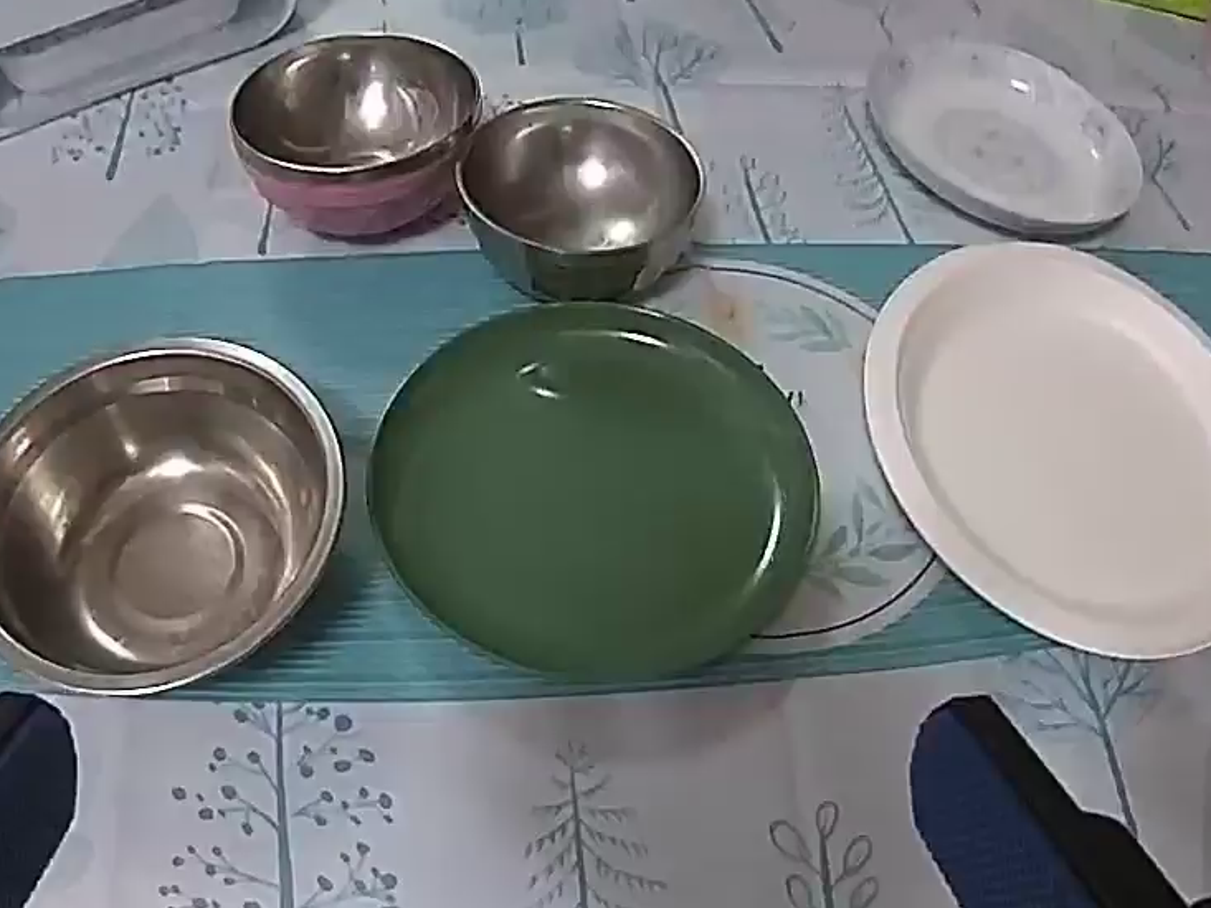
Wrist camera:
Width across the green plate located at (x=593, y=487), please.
6.9 inches.

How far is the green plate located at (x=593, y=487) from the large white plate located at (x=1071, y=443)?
8.9 inches.

